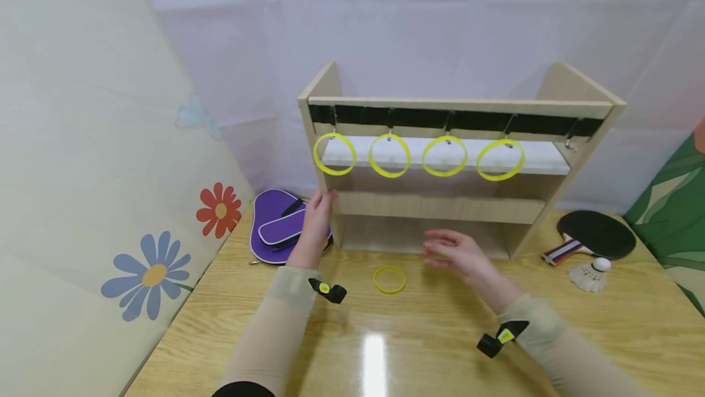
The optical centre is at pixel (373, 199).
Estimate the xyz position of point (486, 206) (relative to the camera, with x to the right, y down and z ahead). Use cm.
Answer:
(20.7, 1.4, 49.1)

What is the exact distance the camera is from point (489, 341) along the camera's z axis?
0.390 metres

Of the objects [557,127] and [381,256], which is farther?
[381,256]

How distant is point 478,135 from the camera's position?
0.385m

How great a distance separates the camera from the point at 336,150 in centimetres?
44.6

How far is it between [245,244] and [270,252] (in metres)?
0.088

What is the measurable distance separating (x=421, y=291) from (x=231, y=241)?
0.471 metres

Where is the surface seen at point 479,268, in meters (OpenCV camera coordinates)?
(0.166, 0.118, 0.418)

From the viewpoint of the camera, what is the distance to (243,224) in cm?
69.8

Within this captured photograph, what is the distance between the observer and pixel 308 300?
0.409 m

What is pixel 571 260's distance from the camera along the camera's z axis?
0.589 metres

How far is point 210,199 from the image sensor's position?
0.611m

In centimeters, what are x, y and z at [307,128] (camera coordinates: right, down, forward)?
(-9.6, -11.3, 39.3)

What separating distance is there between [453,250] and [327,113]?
0.308 meters

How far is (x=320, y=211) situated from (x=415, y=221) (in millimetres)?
278

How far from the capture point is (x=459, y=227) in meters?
0.665

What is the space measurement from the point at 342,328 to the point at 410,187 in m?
0.403

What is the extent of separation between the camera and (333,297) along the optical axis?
440 mm

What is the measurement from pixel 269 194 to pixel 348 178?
9.47 inches
